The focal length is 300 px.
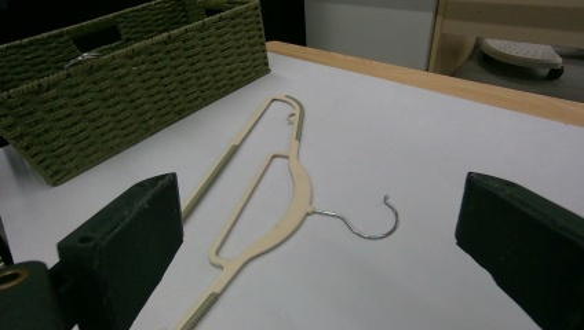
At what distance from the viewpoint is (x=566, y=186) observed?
270 millimetres

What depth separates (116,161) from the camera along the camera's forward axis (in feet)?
1.298

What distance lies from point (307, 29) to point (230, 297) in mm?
1790

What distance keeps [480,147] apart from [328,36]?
1554 mm

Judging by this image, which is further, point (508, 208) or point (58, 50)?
point (58, 50)

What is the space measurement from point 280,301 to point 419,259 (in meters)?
0.115

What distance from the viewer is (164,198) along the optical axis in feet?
0.265

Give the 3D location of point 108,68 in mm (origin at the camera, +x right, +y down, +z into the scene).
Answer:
(-222, -119, 361)

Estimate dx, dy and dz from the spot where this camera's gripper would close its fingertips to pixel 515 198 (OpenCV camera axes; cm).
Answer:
(4.7, 0.0, -3.8)

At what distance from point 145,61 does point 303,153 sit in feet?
0.791

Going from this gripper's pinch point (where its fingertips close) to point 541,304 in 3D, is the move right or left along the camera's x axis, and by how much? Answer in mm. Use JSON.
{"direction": "right", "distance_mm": 49}

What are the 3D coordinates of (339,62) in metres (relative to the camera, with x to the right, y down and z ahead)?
(0.094, -0.200, 0.575)

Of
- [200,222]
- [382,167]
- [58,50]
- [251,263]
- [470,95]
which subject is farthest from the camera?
[58,50]

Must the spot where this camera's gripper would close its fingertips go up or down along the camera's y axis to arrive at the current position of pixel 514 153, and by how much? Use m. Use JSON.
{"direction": "up", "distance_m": 0.021}

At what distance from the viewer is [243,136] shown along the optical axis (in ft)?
1.284

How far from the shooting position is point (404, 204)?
28.1 cm

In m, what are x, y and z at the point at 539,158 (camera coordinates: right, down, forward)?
(0.251, -0.007, 0.299)

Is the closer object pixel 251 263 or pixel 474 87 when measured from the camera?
pixel 251 263

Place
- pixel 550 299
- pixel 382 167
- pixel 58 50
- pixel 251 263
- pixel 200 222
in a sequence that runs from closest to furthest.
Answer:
pixel 550 299
pixel 251 263
pixel 200 222
pixel 382 167
pixel 58 50

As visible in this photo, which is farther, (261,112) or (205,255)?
(261,112)

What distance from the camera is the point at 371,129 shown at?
14.76 inches

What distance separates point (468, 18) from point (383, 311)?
1424 millimetres

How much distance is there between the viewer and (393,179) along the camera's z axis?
307 mm

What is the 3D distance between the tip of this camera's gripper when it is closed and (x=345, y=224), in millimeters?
171

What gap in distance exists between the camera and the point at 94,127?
0.374 metres

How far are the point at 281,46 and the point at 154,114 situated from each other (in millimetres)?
367

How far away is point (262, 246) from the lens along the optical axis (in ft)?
0.850
